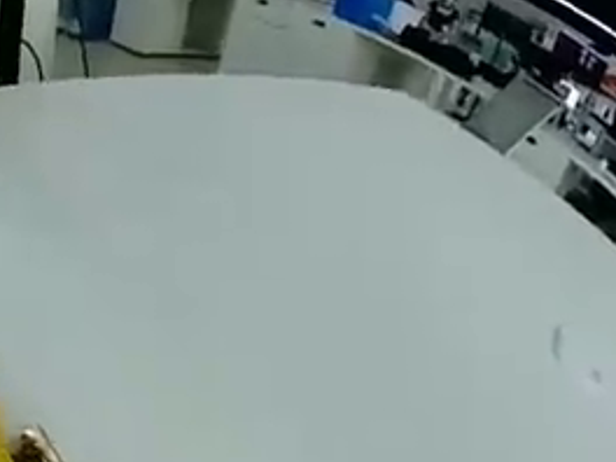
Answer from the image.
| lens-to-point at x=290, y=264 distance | 269 millimeters |
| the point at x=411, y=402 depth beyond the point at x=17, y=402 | 80 millimeters |
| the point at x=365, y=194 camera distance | 401 millimeters |
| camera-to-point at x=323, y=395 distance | 197 millimeters |
